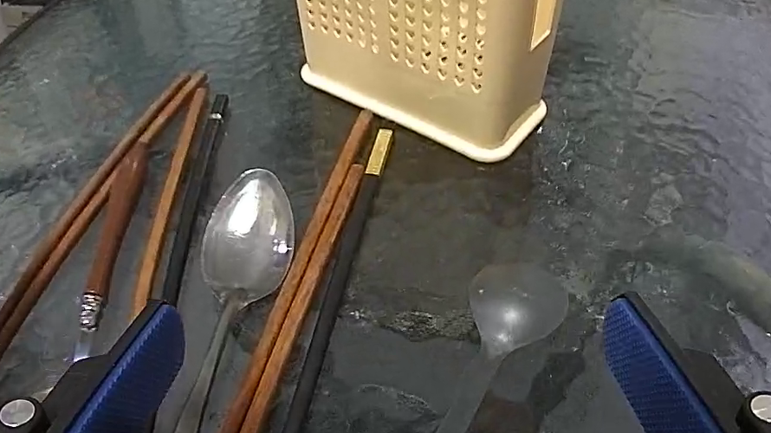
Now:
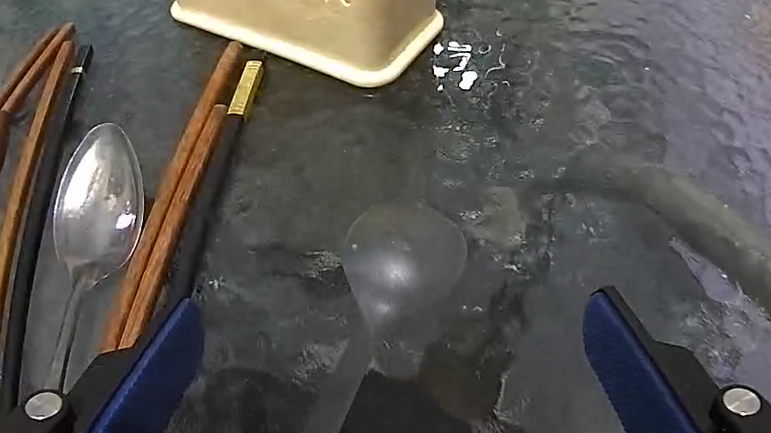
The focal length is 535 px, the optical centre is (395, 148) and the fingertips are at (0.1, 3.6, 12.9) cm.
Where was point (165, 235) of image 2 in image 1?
[313, 270]
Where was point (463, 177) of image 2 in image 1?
[563, 243]
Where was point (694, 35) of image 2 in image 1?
[755, 131]
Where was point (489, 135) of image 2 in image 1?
[585, 210]
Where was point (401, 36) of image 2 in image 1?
[513, 120]
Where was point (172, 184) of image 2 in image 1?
[318, 228]
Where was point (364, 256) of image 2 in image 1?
[489, 299]
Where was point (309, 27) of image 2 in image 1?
[434, 104]
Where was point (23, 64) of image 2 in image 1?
[158, 102]
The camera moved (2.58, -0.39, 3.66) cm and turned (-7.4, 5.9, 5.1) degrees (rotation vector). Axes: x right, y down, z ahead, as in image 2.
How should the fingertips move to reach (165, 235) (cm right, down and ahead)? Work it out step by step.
In image 1: (313, 270)
Lens distortion: too large to triangulate
Estimated depth: about 15.9 cm
Right of the camera: about -7.4 cm
Down from the camera: about 2.8 cm
Offset = (right, down, depth) - fingertips = (-7.4, 2.8, 15.9) - (0.1, 3.6, 12.9) = (-7.5, -0.8, 3.0) cm
Between the fingers? no
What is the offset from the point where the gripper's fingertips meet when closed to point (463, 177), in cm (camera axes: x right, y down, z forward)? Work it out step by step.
In image 1: (563, 243)
Lens distortion: too large to triangulate
Estimated depth: about 18.4 cm
Right of the camera = (x - centre x) * depth / focal length = (463 - 395) * 18.4 / 535 = 2.3 cm
Down from the camera = (y - centre y) * depth / focal length = (177 - 148) * 18.4 / 535 = 1.0 cm
Offset = (right, down, depth) - fingertips = (2.3, 1.0, 18.4) - (0.1, 3.6, 12.9) = (2.2, -2.6, 5.5) cm
Between the fingers? no
